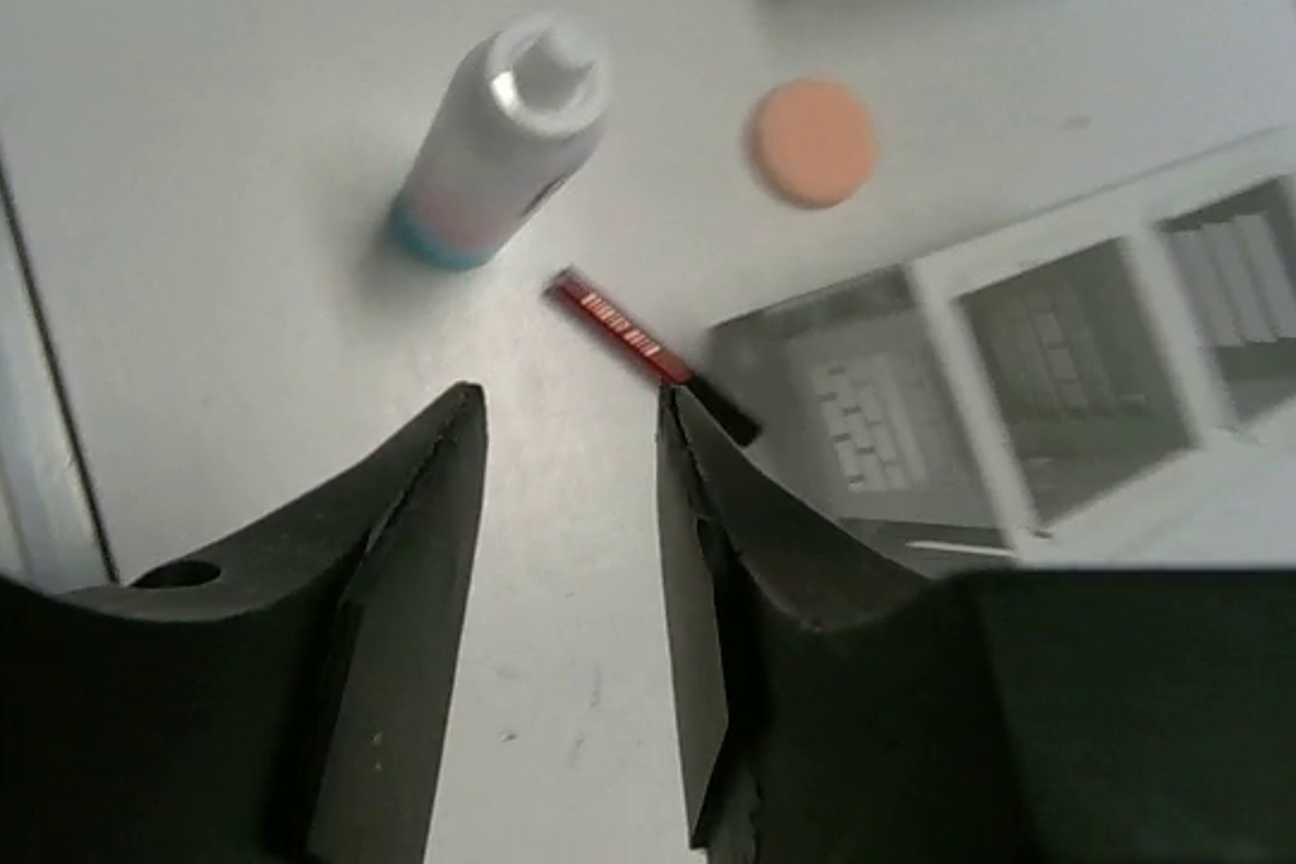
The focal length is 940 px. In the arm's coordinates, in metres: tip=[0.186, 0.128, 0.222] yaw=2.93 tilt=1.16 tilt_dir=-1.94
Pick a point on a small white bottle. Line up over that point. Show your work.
Small white bottle: at (516, 128)
Where the gripper would land: (387, 475)
Error right in the image ~ 0.008 m
Error up in the image ~ 0.080 m
Image right, in the arm's axes = (cos(yaw), sin(yaw)) = (cos(2.93), sin(2.93)) = (-0.978, 0.210)
Image up, in the arm's axes = (-sin(yaw), cos(yaw)) = (-0.210, -0.978)
Move = error right * image right + error up * image up = 0.008 * (-0.978, 0.210) + 0.080 * (-0.210, -0.978) = (-0.025, -0.077) m
New position = tip + move = (0.186, 0.128) + (-0.025, -0.077) = (0.161, 0.051) m
Distance to move = sqrt((-0.025)**2 + (-0.077)**2) = 0.081 m
Lined up before the move (within 0.02 m)? 0.081 >= 0.02, so no
